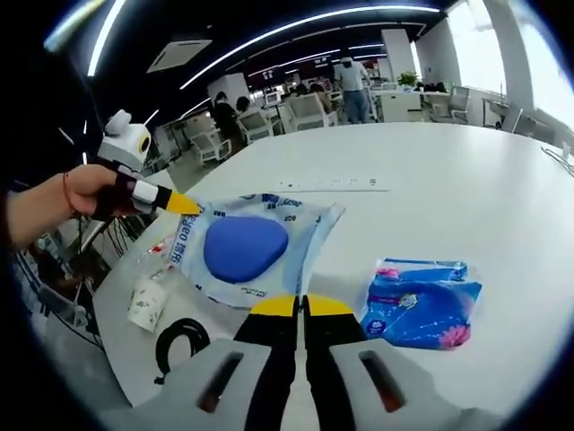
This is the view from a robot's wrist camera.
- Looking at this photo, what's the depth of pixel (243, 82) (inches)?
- approximately 177.7 in
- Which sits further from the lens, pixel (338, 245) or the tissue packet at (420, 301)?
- pixel (338, 245)
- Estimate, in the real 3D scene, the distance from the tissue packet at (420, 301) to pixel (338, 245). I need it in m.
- approximately 0.144 m
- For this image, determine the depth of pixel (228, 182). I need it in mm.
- approximately 618 mm
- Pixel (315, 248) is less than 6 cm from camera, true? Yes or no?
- no
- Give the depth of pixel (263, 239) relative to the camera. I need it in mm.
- approximately 177 mm
